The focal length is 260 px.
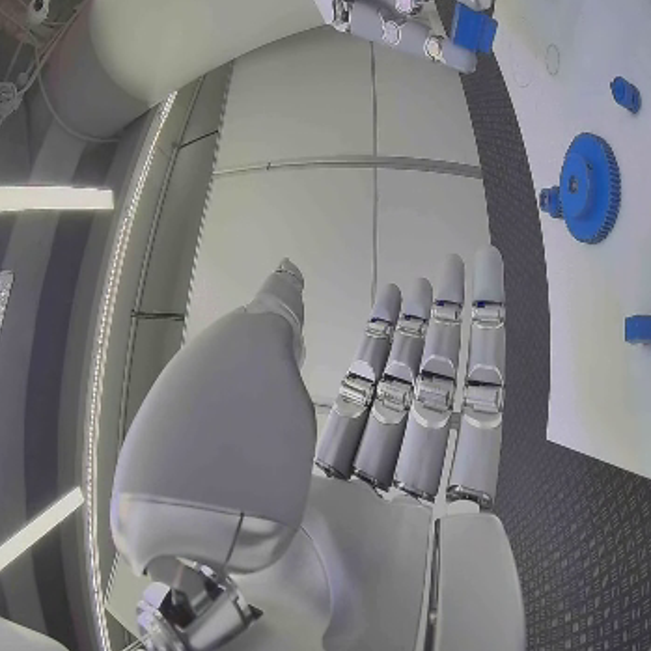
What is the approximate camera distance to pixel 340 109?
99.5cm

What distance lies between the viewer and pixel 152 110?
1203 mm

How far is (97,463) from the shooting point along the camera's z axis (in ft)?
3.491

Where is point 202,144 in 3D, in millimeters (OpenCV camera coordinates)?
(-845, -1035, 1487)

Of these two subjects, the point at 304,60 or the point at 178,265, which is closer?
the point at 304,60

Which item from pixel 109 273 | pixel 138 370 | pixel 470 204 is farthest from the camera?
pixel 138 370

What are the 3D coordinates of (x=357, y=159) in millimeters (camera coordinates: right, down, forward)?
(139, -548, 969)

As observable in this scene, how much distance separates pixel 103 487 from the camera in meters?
1.084

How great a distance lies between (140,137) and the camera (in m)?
1.191

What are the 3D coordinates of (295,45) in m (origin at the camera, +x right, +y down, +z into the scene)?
(-0.129, -1.237, 1.072)

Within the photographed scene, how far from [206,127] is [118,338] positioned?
133.3cm

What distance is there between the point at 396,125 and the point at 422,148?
0.454 ft

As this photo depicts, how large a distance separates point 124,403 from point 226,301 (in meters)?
1.067

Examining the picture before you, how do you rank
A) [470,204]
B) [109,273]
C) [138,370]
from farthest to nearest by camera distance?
[138,370] → [109,273] → [470,204]

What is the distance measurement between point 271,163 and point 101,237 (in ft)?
3.686

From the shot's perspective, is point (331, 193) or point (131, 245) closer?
point (331, 193)

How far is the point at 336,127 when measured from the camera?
0.995 m

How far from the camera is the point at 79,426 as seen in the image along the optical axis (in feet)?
3.262

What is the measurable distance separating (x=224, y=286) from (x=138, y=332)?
948 millimetres

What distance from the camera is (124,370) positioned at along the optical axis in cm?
132.7

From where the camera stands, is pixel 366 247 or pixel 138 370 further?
pixel 138 370

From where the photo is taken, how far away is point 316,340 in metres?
0.957

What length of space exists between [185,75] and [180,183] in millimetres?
647
